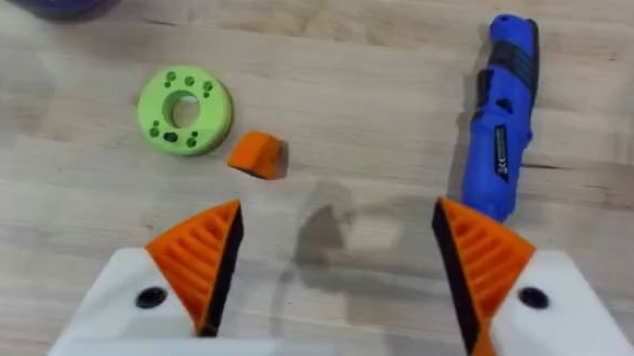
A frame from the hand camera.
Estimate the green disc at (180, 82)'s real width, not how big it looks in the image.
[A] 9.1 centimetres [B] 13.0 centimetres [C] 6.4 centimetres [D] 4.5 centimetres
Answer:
[A] 9.1 centimetres
